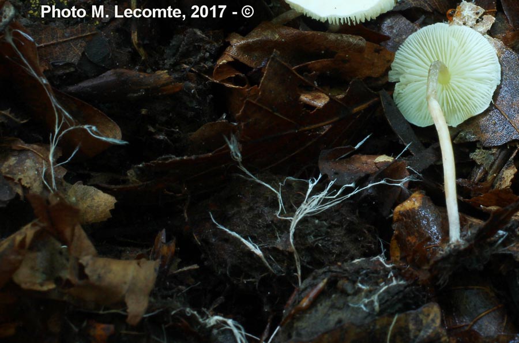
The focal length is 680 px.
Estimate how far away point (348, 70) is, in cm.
18.2
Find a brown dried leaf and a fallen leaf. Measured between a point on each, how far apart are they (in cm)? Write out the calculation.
Brown dried leaf: at (286, 46), depth ≈ 18.0 cm
Fallen leaf: at (125, 85), depth ≈ 16.6 cm
Gap across the image ≈ 4.2 cm
Depth gap = 18.0 − 16.6 = 1.4 cm
Straight-line distance = √(gap across the image² + depth gap²) = √(4.2² + 1.4²) = 4.4 cm
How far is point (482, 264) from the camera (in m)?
0.152
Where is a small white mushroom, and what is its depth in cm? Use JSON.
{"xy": [446, 89], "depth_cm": 19.0}
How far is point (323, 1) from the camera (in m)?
0.174
